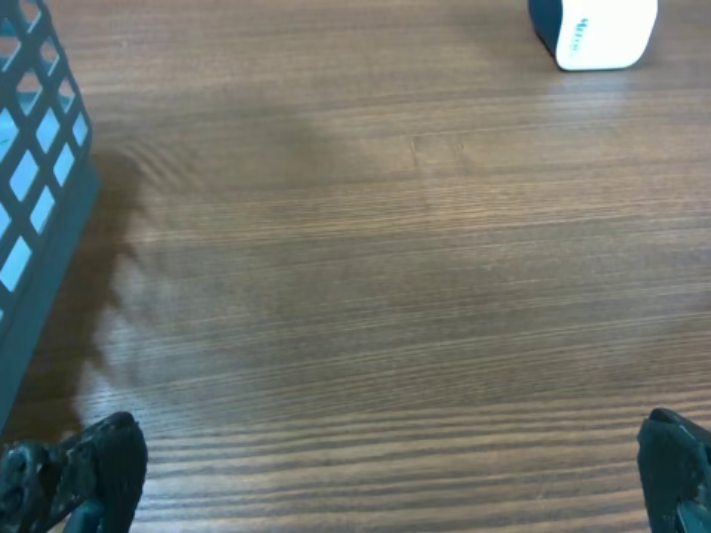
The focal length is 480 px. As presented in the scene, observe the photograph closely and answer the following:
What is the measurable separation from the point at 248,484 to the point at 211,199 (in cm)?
19.3

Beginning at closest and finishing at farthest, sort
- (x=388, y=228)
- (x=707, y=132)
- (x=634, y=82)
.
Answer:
1. (x=388, y=228)
2. (x=707, y=132)
3. (x=634, y=82)

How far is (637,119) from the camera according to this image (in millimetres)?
386

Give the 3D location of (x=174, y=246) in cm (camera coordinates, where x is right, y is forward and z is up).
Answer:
(-11.3, 31.0, 1.2)

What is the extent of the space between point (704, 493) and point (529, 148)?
1.085 ft

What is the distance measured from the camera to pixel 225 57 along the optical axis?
458 millimetres

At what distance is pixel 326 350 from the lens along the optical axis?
0.854 feet

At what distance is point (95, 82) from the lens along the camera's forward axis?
43.4 cm

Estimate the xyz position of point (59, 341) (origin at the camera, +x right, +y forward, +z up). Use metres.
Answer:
(-0.158, 0.269, -0.040)

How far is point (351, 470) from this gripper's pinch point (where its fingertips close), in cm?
13.9

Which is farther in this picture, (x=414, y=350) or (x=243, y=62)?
(x=243, y=62)

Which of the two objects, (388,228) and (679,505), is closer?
(679,505)

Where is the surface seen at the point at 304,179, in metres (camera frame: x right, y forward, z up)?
(-0.036, 0.347, 0.062)

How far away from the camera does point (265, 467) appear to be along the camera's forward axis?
0.223 m

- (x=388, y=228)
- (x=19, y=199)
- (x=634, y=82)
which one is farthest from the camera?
(x=634, y=82)

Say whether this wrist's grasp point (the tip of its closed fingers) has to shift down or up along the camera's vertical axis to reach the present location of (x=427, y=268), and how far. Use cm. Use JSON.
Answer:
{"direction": "up", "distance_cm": 3.3}

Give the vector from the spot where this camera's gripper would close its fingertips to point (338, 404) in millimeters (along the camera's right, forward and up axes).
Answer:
(-15, 146, -35)

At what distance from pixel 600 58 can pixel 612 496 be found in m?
0.384

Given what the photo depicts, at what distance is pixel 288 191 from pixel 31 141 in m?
0.146

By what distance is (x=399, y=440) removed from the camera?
0.228 metres

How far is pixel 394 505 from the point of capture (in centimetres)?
21.0

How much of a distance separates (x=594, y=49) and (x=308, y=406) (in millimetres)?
400

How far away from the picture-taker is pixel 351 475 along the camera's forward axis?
0.219m

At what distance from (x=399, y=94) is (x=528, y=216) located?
170mm

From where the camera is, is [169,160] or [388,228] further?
[169,160]

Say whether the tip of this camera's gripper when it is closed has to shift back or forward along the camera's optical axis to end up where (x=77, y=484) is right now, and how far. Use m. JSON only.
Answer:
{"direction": "back", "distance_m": 0.018}

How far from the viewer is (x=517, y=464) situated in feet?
0.716
